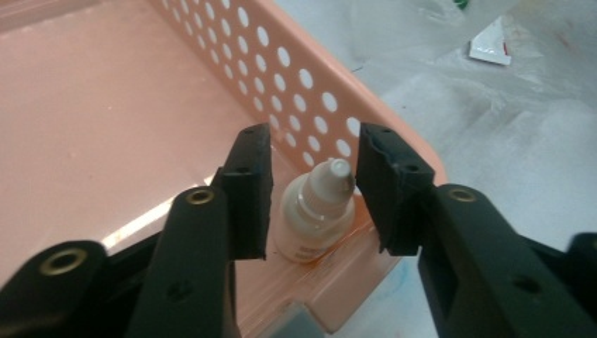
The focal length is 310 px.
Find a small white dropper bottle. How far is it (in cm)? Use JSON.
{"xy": [314, 224], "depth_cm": 11.0}
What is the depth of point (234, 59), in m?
0.17
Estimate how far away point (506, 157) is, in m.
0.21
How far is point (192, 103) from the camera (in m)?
0.19
